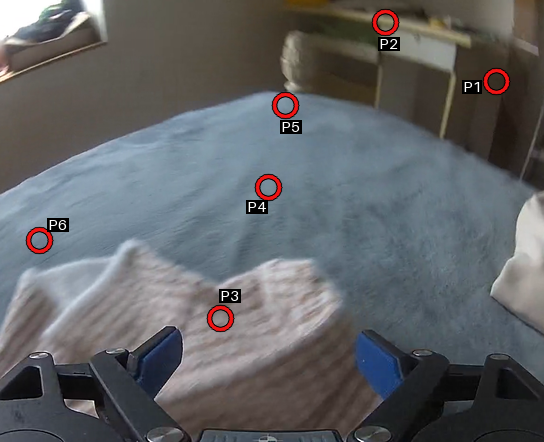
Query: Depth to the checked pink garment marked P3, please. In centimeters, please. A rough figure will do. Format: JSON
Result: {"result_cm": 28}
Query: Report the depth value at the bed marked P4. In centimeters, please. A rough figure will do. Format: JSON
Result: {"result_cm": 46}
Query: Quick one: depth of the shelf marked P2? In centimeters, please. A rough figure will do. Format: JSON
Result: {"result_cm": 96}
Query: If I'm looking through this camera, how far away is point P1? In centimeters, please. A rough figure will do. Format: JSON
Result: {"result_cm": 105}
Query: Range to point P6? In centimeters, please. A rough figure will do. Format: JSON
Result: {"result_cm": 40}
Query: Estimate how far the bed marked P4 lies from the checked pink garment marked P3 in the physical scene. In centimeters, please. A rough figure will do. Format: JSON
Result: {"result_cm": 22}
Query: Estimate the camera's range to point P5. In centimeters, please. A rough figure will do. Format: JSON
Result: {"result_cm": 70}
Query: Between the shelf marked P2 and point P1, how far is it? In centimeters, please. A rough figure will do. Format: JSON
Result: {"result_cm": 49}
